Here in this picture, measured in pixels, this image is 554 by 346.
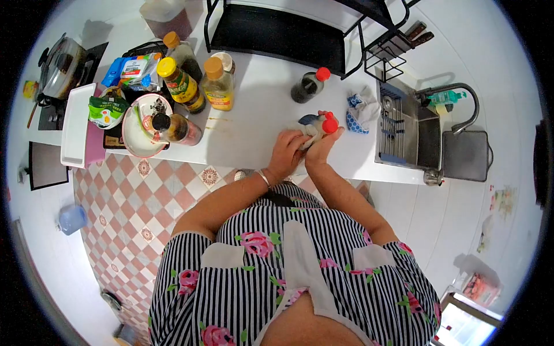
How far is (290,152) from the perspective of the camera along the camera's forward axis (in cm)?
41.3

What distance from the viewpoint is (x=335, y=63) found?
1.826 ft

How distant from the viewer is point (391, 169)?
685mm

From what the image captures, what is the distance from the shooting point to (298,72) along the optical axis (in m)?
0.56

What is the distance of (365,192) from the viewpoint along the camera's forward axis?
1664mm

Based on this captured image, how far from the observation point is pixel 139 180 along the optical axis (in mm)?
1183

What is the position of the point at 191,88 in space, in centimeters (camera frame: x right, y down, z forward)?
(-19.5, -16.9, 34.0)

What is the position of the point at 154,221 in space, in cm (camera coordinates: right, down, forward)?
(-104.9, 49.8, 118.7)

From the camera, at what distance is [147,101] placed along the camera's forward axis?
0.38 metres

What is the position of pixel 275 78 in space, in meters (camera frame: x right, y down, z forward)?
(-0.005, -0.282, 0.541)

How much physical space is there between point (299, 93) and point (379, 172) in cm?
47.5

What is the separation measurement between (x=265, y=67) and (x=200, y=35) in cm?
28.3

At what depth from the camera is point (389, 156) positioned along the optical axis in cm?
74.8

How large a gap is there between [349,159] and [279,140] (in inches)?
13.90

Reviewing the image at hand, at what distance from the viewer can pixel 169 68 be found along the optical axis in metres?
0.23
